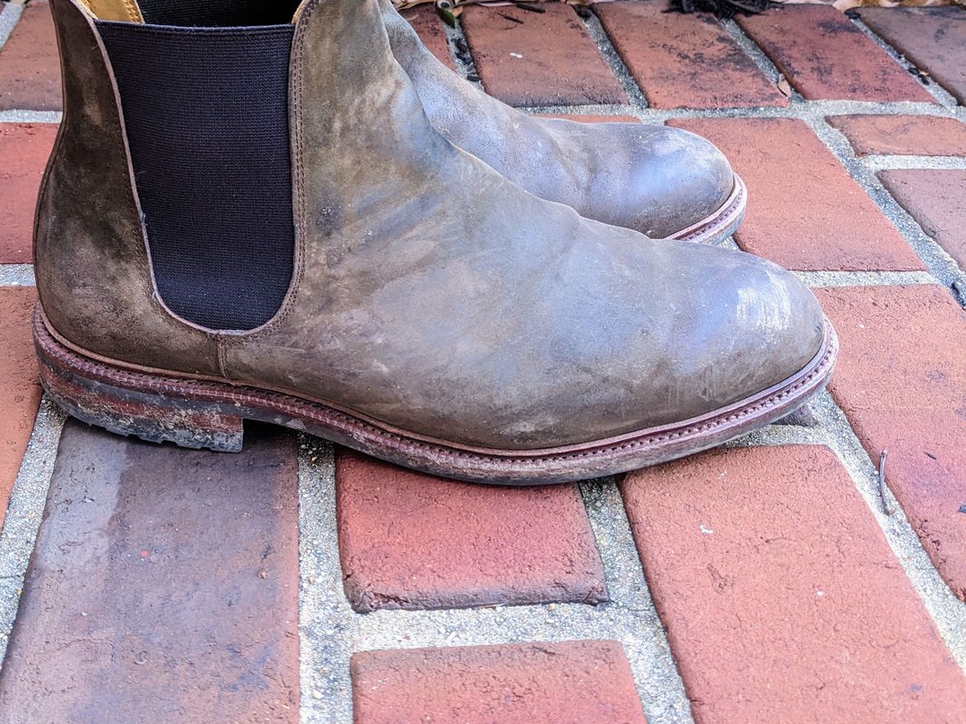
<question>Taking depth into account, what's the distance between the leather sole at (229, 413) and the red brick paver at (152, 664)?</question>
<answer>~106 millimeters</answer>
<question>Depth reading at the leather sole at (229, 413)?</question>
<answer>~615 millimeters</answer>
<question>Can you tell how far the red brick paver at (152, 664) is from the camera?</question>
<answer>~540 millimeters</answer>
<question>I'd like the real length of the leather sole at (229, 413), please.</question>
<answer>~281 millimeters</answer>
